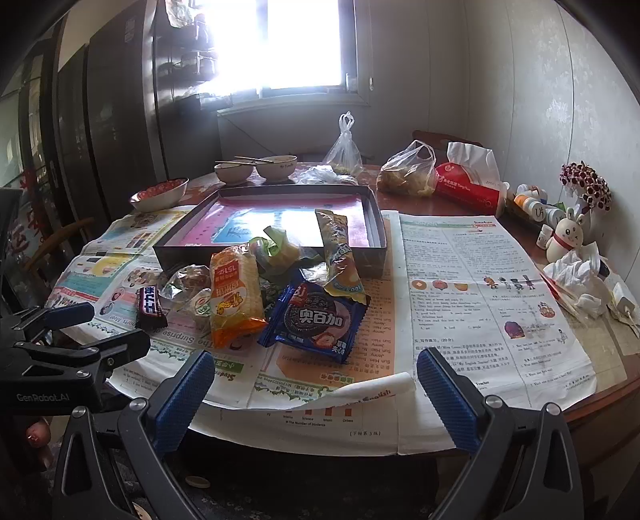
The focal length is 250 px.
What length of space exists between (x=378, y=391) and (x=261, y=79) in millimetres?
1685

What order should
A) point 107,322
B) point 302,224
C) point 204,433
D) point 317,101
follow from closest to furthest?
point 204,433 < point 107,322 < point 302,224 < point 317,101

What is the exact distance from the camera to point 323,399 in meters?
0.144

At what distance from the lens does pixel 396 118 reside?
114.2 cm

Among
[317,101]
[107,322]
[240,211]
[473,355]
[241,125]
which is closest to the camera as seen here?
[473,355]

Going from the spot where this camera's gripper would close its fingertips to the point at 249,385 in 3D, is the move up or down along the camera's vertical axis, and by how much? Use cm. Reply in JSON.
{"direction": "down", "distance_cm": 4.6}

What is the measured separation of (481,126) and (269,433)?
5.021 feet

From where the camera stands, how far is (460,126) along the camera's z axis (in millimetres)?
1095

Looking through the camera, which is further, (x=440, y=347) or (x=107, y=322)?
(x=107, y=322)

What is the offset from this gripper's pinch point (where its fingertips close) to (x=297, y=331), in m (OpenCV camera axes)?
(-0.016, 0.003, 0.054)

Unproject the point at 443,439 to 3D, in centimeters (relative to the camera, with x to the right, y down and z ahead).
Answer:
(9.1, 11.5, 13.3)

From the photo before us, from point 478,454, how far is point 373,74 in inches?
61.20

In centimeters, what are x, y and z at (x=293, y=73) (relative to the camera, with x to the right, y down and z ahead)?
(-14.5, -125.7, 109.4)

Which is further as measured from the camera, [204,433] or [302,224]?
[302,224]

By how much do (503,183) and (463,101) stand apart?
1125mm

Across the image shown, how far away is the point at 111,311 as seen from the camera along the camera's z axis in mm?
236

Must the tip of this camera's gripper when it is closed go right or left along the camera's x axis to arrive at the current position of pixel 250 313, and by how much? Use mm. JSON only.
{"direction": "left", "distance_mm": 54}

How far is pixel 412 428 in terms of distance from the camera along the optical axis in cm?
14.4

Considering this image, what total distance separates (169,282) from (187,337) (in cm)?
6.6

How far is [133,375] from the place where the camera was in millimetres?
176

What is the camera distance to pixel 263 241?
9.20 inches

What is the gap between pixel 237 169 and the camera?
0.573m

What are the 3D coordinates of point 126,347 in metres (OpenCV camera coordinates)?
(-0.114, 0.040, 0.109)

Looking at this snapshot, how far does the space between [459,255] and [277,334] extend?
0.286 m

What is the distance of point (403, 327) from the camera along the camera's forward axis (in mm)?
221

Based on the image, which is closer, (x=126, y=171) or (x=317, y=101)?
(x=126, y=171)

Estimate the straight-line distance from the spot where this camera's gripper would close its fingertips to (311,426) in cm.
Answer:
7.0
